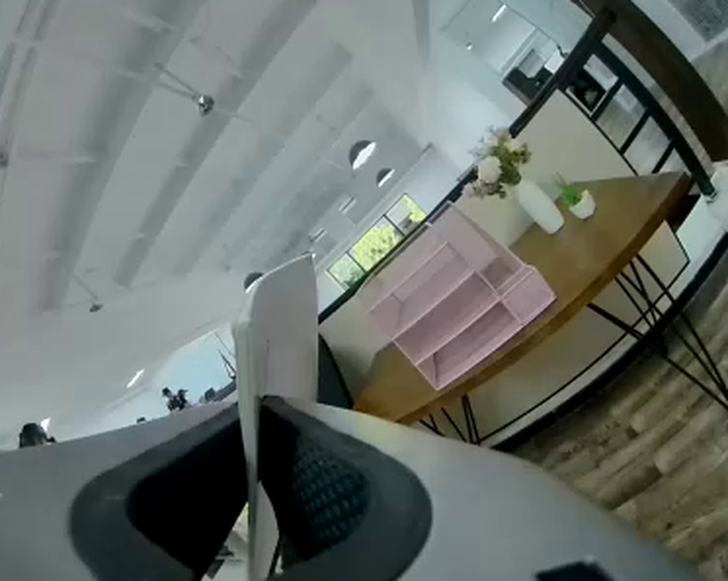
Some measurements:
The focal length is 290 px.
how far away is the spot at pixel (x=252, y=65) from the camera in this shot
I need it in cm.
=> about 265.2 cm
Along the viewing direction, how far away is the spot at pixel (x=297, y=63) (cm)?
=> about 309.6 cm
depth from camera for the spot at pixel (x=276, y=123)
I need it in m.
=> about 3.690 m
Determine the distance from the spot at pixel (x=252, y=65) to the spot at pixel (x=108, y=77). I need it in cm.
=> about 174.0 cm
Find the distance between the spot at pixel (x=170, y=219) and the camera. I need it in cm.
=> about 343.0 cm
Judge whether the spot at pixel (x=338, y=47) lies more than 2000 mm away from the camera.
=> yep
